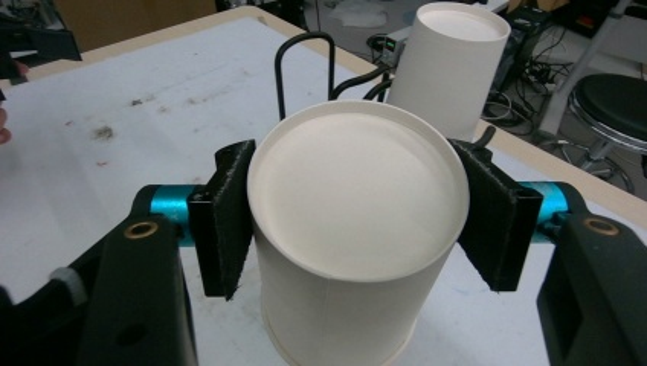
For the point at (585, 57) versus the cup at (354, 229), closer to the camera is the cup at (354, 229).
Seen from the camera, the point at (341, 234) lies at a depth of 0.082 m.
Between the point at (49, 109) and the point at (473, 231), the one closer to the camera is the point at (473, 231).
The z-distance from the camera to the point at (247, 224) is 0.096 m.
